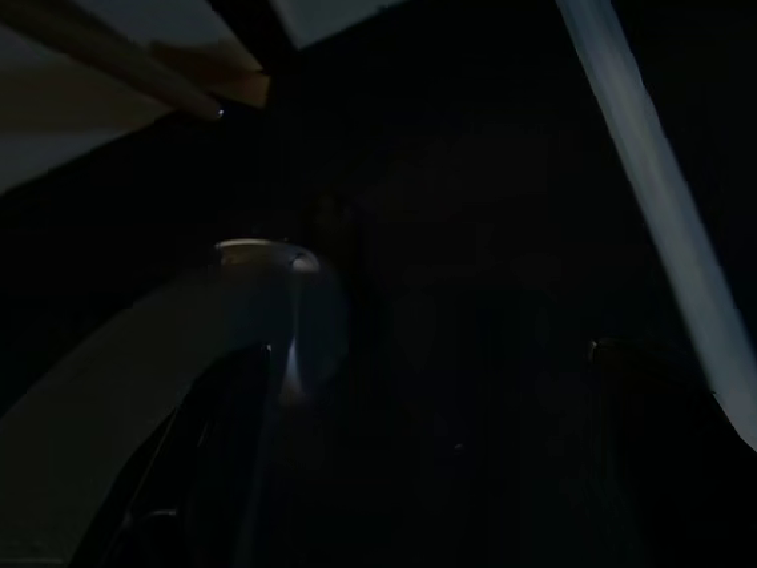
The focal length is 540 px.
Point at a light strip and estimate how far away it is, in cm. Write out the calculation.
Location: (641, 194)
Endpoints: (656, 245), (704, 226)
Apparent span = sqrt((704 - 656)^2 + (245 - 226)^2) = 52 px
Real span: about 6.2 cm
Distance = focal length * real span / apparent span = 540 * 6.2 / 52 = 64.4 cm
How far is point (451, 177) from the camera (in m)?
0.655
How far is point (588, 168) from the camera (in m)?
0.652
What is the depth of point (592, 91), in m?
0.645
